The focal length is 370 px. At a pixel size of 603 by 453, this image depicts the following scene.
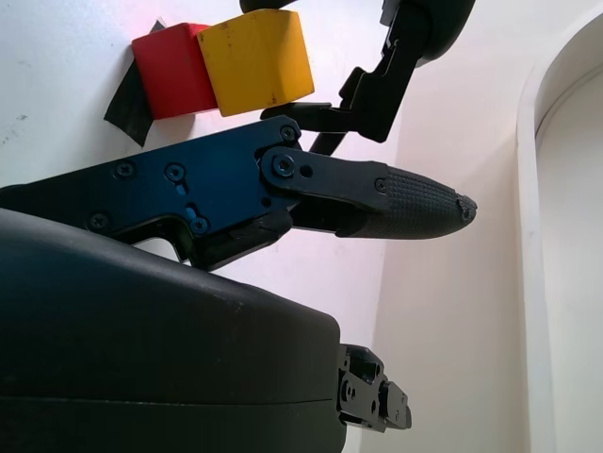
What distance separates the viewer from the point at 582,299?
46.5 cm

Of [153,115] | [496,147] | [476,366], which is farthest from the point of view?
[496,147]

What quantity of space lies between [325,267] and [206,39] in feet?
0.97

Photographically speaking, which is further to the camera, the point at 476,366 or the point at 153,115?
the point at 476,366

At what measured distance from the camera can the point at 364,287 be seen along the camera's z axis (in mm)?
548

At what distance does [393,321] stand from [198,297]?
1.751ft

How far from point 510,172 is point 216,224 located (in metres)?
0.58

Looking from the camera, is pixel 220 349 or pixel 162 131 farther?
pixel 162 131

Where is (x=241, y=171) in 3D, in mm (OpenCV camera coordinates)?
(-16, -13, 86)

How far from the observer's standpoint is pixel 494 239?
53.0 centimetres

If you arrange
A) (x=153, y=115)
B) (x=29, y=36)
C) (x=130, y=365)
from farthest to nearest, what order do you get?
(x=153, y=115), (x=29, y=36), (x=130, y=365)

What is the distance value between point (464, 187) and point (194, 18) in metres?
0.47

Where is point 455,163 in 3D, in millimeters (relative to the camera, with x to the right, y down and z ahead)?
(244, -107, 618)

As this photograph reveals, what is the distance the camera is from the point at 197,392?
0.06 metres

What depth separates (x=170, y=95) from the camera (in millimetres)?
224

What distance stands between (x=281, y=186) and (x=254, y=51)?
142 mm

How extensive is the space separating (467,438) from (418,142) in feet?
1.55

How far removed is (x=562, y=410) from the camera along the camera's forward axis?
0.44 metres

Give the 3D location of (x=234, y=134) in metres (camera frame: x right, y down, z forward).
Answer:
(-0.018, -0.022, 0.087)

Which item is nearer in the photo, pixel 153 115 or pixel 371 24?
pixel 153 115

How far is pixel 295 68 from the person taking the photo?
0.699ft

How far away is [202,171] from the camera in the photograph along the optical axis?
8.2 centimetres

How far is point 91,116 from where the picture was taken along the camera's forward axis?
20.1 centimetres
